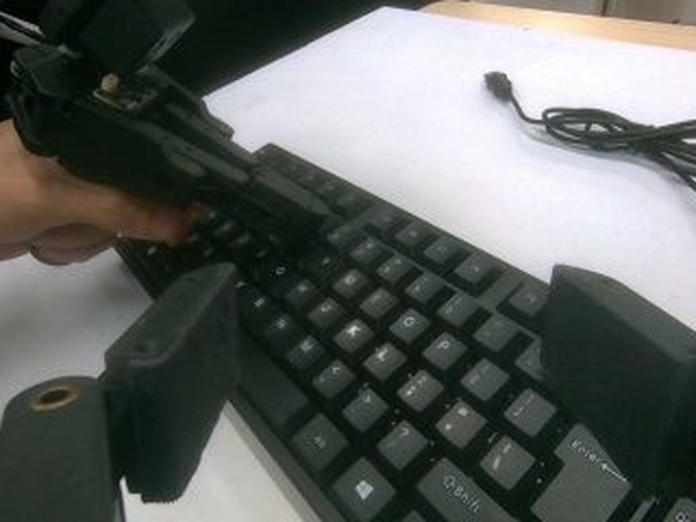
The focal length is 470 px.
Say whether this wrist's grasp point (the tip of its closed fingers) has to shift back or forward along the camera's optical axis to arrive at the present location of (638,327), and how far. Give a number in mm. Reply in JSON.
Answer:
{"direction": "back", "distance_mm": 38}

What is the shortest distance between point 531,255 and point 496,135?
0.118m

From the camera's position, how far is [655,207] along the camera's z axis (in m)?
0.247

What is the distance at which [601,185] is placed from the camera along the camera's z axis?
0.267 m

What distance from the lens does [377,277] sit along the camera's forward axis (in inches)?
8.70

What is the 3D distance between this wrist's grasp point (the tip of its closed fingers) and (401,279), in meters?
0.105

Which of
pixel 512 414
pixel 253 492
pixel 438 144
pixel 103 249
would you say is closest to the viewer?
pixel 512 414

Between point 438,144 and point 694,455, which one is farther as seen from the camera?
point 438,144

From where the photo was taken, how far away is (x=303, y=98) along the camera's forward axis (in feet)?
1.394

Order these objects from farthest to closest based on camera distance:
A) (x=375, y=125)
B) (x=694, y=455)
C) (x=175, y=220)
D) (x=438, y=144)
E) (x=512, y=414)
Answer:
(x=375, y=125) > (x=438, y=144) > (x=175, y=220) > (x=512, y=414) > (x=694, y=455)

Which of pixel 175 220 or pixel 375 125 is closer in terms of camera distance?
pixel 175 220

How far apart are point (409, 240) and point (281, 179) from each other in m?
0.072

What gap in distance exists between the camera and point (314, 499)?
0.528 feet

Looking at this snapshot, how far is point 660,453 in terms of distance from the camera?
70 mm

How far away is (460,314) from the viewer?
19.4 centimetres

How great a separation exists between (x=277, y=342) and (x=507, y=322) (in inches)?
3.80

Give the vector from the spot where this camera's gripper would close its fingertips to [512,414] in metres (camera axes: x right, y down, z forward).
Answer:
(0.047, 0.046, 0.048)

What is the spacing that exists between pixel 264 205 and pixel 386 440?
0.408 feet

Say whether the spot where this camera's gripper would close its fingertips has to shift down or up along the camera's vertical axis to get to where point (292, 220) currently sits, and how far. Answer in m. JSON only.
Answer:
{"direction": "up", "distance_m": 0.027}

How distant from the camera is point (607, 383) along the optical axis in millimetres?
81

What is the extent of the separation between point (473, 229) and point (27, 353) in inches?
10.13

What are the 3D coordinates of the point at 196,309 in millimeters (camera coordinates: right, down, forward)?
(-26, 8, 80)

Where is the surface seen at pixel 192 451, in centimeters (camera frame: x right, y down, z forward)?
(-2.5, 3.1, 7.6)

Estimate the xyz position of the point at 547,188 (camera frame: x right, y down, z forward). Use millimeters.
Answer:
(116, -43, 276)

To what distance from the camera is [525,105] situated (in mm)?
346

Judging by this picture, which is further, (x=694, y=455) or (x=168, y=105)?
(x=168, y=105)

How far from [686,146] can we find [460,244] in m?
0.147
